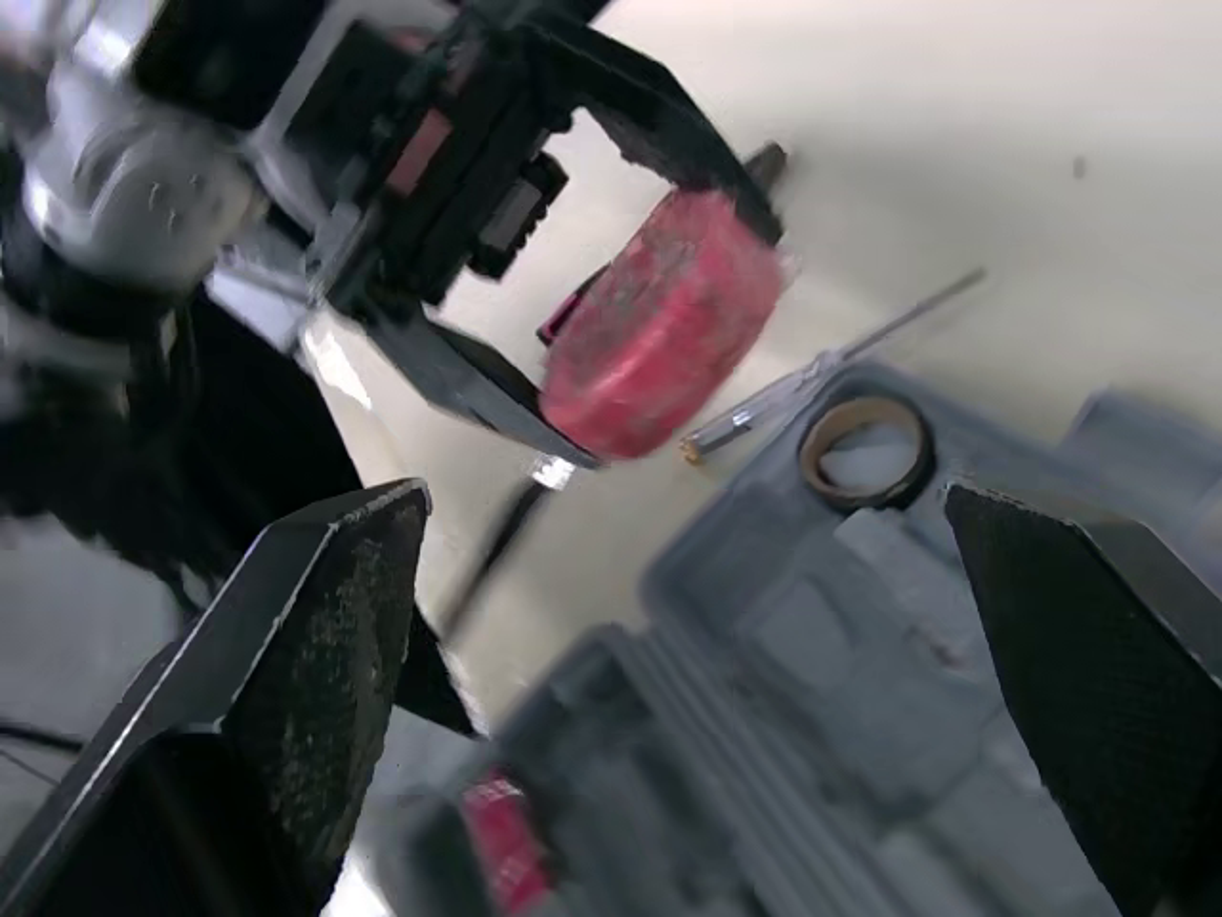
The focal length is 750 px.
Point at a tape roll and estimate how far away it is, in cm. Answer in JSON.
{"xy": [854, 415], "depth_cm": 25.4}
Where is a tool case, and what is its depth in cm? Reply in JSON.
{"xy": [799, 746], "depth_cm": 20.7}
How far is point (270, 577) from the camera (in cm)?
6.6
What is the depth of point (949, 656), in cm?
20.1
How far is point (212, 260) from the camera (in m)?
0.265
